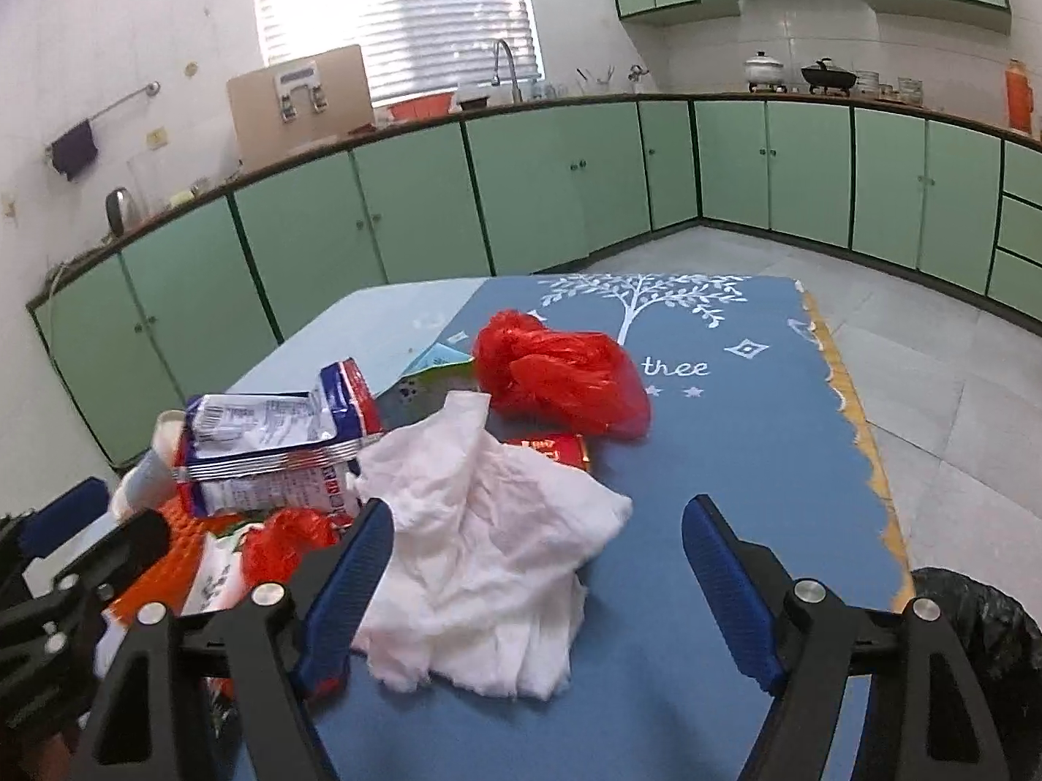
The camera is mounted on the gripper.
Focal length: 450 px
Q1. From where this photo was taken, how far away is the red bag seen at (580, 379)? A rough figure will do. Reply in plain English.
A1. Approximately 211mm.

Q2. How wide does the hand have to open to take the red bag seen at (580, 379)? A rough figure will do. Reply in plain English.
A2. Approximately 45mm.

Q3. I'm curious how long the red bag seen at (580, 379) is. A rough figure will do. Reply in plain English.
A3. Best guess, 102mm.

